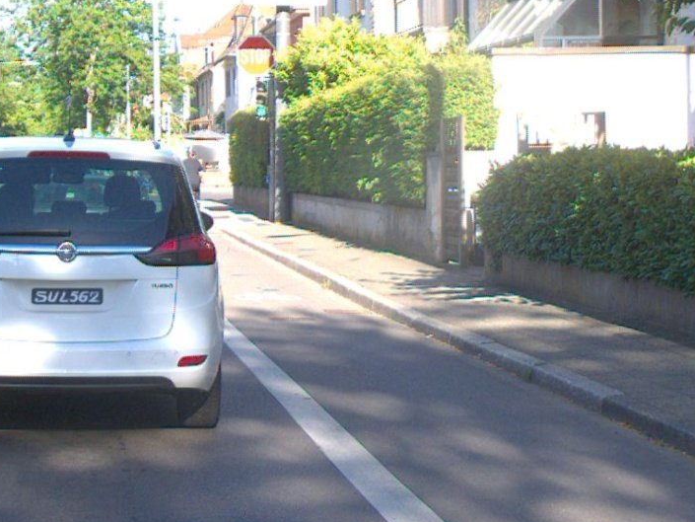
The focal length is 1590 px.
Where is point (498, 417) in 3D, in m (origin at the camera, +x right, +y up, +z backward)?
(0.91, -0.90, -9.89)

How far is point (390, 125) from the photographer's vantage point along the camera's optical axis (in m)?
23.6

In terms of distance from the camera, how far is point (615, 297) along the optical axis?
14804 mm

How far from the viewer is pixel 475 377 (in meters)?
11.8

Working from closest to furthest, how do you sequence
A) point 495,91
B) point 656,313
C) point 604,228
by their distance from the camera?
point 656,313
point 604,228
point 495,91

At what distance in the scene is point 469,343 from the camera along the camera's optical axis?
1393 centimetres

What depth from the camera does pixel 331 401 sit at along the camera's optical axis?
10386mm

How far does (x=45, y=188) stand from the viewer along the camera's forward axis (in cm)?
830

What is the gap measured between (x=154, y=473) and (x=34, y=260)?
1.26 meters

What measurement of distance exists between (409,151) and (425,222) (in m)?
0.97

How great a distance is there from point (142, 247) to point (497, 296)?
8.68 metres

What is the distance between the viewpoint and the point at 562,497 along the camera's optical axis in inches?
293

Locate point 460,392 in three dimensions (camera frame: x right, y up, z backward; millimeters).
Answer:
(758, -838, -10939)

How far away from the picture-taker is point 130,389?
831cm

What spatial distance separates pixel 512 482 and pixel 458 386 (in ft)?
10.9

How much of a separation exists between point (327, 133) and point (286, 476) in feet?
70.8

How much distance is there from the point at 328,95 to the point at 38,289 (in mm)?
20083

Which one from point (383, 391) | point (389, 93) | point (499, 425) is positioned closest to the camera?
point (499, 425)

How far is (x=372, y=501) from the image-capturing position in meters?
7.25

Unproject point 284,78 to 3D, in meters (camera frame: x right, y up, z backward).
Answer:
(-1.36, 3.75, -34.18)

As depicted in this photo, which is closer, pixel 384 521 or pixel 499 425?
pixel 384 521

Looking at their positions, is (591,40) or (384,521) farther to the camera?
(591,40)
